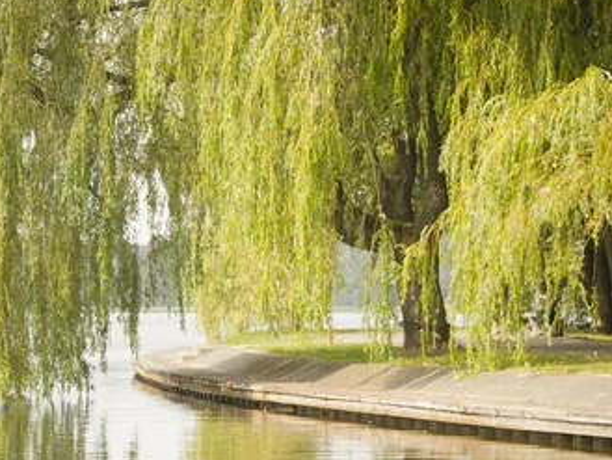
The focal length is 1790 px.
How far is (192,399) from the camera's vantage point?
36.4 meters

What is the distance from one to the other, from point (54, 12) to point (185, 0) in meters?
2.19

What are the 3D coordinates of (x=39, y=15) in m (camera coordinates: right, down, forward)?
(-4.11, -3.31, 27.81)

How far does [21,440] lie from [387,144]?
937 centimetres

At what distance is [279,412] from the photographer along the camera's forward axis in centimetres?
3090

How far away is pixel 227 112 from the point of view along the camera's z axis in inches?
1032

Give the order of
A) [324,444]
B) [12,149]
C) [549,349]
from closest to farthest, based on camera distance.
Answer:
1. [324,444]
2. [12,149]
3. [549,349]

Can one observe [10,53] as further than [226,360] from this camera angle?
No

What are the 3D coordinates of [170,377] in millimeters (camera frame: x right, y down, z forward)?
(-3070, 3321, 40389)

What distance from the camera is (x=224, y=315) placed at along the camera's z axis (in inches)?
2150

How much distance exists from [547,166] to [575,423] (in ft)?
12.9

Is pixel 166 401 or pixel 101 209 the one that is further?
pixel 166 401

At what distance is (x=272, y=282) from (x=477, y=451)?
17.9ft

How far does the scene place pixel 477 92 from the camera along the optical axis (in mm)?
25744

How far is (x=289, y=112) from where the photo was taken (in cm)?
2566

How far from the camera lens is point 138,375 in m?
47.8

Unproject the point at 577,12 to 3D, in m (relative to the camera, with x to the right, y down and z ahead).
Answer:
(3.96, -3.17, 26.22)

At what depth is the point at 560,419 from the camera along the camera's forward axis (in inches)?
897

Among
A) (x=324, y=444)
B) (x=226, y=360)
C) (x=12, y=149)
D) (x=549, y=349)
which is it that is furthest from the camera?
(x=226, y=360)

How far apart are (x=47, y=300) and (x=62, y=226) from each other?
117 centimetres

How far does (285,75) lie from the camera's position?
2596 centimetres

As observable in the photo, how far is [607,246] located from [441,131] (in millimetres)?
12162

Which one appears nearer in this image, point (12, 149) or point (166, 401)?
point (12, 149)
